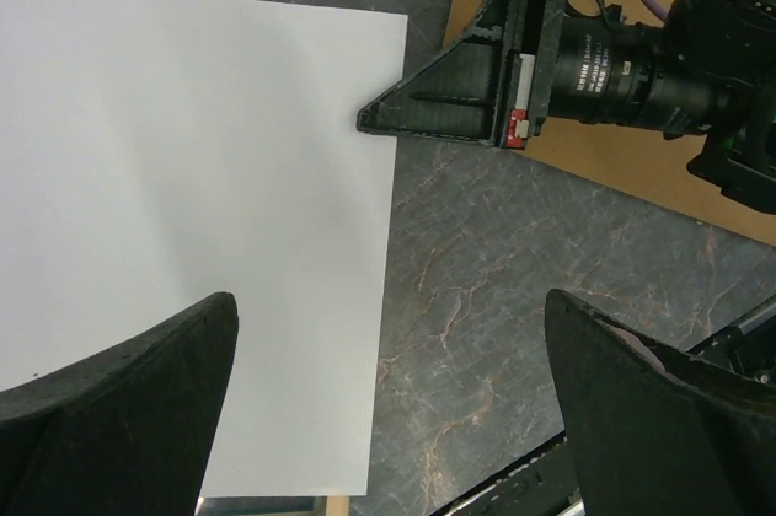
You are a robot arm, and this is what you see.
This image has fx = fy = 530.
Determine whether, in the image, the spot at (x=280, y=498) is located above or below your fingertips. below
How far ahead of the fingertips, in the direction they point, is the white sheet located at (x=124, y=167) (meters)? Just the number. 0.16
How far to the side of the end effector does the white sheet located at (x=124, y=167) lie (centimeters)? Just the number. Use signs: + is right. -17
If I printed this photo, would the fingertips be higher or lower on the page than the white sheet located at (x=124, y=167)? lower
